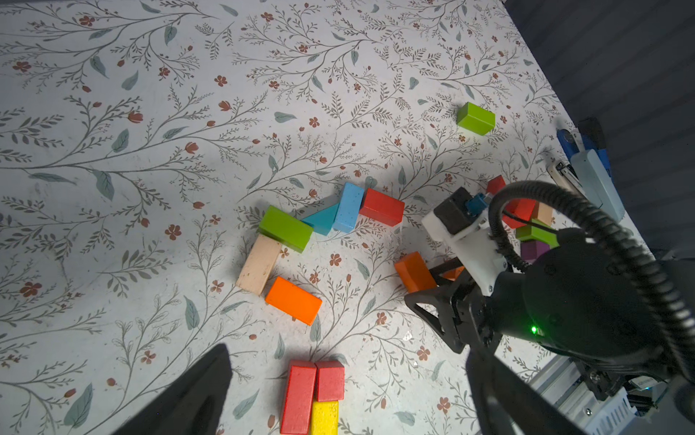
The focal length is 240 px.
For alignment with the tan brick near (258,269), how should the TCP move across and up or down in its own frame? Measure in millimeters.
Left: 99 millimeters / down: 84 millimeters.
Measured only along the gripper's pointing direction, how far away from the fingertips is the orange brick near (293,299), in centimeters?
14.2 centimeters.
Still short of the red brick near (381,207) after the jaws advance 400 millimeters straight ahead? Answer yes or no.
No.
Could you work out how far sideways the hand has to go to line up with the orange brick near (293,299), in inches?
Left: 2.4 inches.
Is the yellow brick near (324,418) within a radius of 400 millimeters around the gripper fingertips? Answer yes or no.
Yes.
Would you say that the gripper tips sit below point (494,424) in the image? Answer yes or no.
No.
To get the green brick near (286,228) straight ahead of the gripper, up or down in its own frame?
Down.
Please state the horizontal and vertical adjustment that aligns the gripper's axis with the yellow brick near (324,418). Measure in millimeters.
Left: 24 millimeters / down: 199 millimeters.
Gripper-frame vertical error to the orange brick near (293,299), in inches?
Down: 4.4 inches.
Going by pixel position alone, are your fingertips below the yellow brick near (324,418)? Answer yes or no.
No.
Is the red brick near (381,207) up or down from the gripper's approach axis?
Down.
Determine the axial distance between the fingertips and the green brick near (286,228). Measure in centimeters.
19.2 centimeters.
